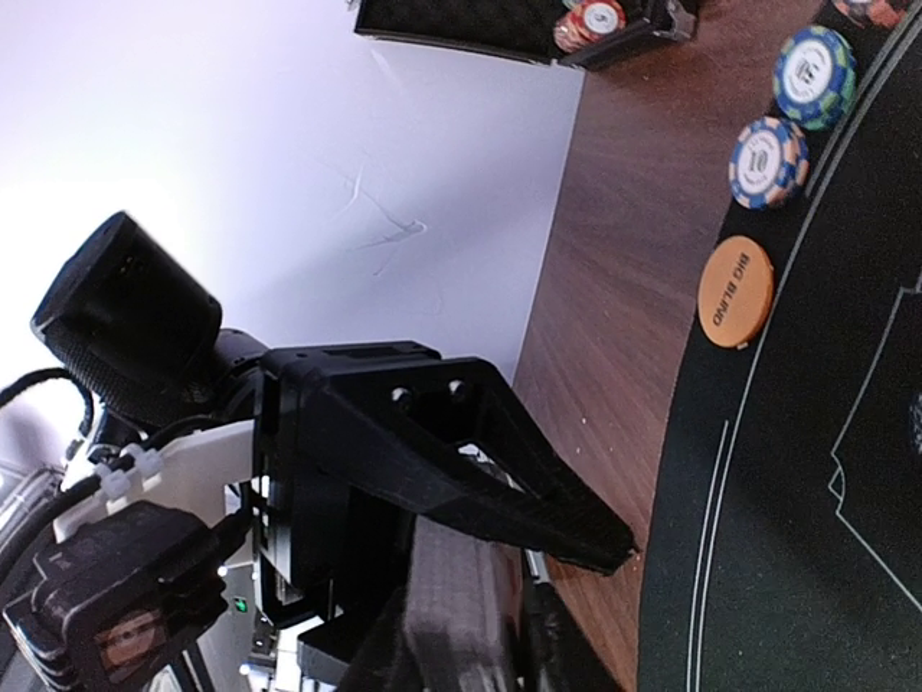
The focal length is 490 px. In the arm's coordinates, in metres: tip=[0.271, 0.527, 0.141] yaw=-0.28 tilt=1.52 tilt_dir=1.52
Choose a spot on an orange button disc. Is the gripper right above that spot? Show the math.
Orange button disc: pixel (738, 280)
Where the gripper would land: (476, 603)
Error right in the image ≈ 0.032 m
Error up in the image ≈ 0.124 m
Image right, in the arm's axes = (cos(yaw), sin(yaw)) = (cos(-0.28), sin(-0.28)) = (0.961, -0.276)
Image up, in the arm's axes = (-sin(yaw), cos(yaw)) = (0.276, 0.961)
Move = error right × image right + error up × image up = 0.032 × (0.961, -0.276) + 0.124 × (0.276, 0.961) = (0.065, 0.110) m
Target = tip + move = (0.271, 0.527) + (0.065, 0.110) = (0.336, 0.637) m
Distance to move = √(0.065² + 0.110²) = 0.128 m
Lined up (within 0.02 m)? 0.128 ≥ 0.02, so no
